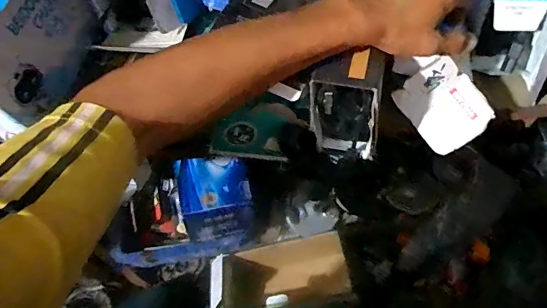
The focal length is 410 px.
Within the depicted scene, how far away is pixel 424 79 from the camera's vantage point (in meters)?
0.488

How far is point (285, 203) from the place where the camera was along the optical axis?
0.833 m

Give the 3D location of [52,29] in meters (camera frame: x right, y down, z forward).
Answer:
(-0.267, -0.150, 0.500)

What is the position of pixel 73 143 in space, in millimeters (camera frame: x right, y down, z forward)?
(-145, -8, 300)

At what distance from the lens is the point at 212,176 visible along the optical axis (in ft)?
2.168

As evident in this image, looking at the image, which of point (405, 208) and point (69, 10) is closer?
point (69, 10)

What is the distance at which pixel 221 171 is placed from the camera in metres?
0.666

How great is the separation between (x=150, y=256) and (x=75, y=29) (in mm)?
401

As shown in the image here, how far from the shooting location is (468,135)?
1.633 ft

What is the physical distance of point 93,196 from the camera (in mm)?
298

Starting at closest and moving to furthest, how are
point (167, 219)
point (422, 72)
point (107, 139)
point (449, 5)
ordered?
point (107, 139) → point (449, 5) → point (422, 72) → point (167, 219)

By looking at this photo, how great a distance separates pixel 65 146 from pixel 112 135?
34 millimetres

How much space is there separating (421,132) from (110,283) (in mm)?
706

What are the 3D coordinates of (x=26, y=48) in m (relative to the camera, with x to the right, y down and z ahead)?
(-0.277, -0.118, 0.464)

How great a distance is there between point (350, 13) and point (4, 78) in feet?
1.206

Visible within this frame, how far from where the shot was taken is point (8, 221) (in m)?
0.247

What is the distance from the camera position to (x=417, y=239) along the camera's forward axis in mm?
848

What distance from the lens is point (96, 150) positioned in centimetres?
30.3

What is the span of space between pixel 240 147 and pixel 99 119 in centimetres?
21.4

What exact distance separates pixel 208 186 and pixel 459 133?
0.369 meters

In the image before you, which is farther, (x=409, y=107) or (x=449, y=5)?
(x=409, y=107)

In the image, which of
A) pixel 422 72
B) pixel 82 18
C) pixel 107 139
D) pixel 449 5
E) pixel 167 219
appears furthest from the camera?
pixel 167 219

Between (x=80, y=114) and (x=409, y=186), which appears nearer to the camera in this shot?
(x=80, y=114)
